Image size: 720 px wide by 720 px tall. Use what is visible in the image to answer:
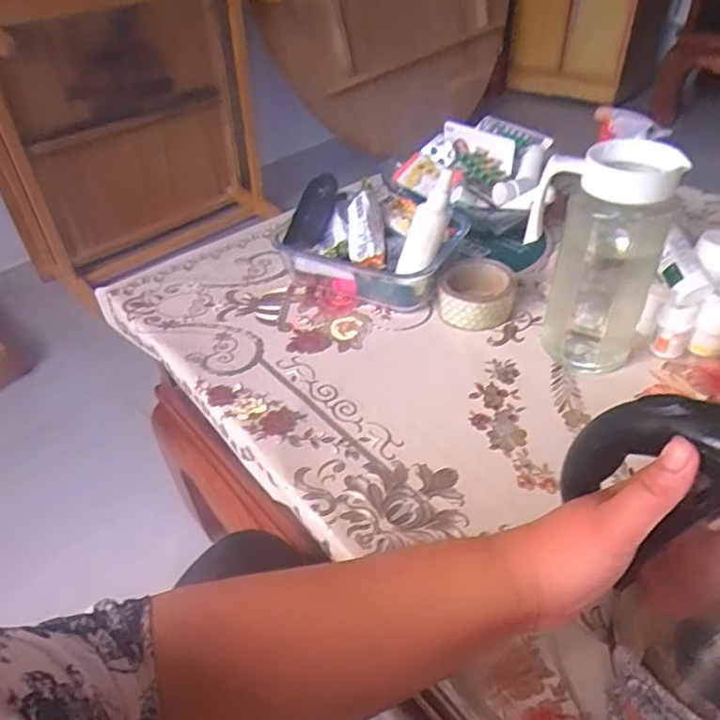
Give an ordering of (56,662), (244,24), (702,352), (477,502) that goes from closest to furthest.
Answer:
(56,662)
(477,502)
(702,352)
(244,24)

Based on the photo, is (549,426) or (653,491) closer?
(653,491)

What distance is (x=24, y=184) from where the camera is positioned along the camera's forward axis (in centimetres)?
151.0

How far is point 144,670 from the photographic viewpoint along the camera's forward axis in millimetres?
281

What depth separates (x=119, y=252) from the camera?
62.20 inches

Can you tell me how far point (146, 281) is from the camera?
0.72 metres

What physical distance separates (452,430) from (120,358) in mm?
1287

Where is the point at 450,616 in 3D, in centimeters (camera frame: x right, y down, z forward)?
(4.7, 13.3, 29.0)

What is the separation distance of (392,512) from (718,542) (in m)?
0.23

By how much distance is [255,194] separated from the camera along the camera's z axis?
193.2 cm

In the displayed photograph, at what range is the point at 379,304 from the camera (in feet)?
2.16

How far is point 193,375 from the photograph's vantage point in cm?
57.3

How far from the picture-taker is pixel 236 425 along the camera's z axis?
53.1 cm

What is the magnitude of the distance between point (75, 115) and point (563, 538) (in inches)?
62.52

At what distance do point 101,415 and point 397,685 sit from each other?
1.40 metres

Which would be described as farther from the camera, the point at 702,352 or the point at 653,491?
the point at 702,352

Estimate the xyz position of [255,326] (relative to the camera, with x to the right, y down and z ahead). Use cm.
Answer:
(-12.3, -3.9, 65.6)

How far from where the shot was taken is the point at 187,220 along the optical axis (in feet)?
6.02

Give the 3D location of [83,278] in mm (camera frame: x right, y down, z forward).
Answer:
(-772, -227, 1559)

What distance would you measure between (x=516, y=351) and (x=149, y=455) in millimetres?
1223

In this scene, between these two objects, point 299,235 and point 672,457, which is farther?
point 299,235

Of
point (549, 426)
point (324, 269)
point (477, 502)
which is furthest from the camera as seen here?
point (324, 269)

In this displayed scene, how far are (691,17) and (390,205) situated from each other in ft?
7.18
